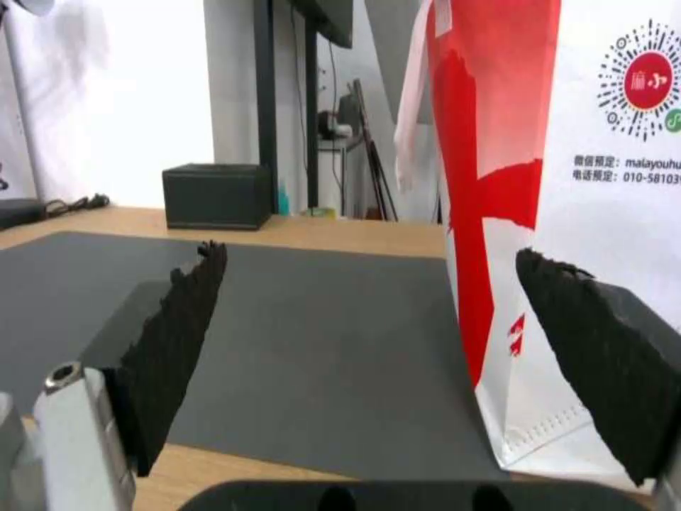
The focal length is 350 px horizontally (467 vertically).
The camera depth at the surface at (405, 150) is 0.318 m.
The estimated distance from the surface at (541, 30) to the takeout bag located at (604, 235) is 0.096 m.
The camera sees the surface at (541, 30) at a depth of 0.187 m.
